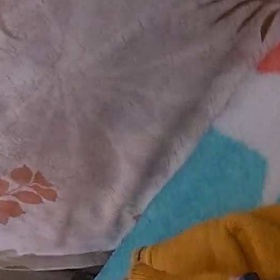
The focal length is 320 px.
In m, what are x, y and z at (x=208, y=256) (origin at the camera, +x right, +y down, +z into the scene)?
(0.034, 0.058, 0.152)

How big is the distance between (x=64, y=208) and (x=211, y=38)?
0.173 meters

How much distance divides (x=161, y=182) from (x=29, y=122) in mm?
113

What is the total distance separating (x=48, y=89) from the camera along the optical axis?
0.602 feet

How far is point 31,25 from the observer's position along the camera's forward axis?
6.28 inches

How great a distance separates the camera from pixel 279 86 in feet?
0.540

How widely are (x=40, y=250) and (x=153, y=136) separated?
17.9 cm

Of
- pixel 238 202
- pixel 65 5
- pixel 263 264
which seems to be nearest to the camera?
pixel 263 264

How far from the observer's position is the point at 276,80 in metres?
0.167

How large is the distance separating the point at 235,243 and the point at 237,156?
6.4cm

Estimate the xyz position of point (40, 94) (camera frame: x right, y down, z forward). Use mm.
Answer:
(-59, -29, 185)

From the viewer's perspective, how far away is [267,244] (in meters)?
0.118

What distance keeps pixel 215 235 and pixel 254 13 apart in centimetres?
13.4

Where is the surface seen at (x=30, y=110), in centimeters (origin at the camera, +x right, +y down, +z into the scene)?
(-6.8, -2.0, 19.1)

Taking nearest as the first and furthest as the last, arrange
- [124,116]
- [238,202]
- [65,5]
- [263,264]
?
[263,264], [65,5], [238,202], [124,116]

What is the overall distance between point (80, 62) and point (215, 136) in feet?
0.323

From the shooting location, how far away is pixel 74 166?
0.226 meters

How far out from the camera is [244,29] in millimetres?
182

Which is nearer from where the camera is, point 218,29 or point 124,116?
point 218,29

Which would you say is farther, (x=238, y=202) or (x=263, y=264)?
(x=238, y=202)

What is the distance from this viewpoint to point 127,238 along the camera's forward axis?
0.297 m

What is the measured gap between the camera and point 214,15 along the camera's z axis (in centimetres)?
17.2
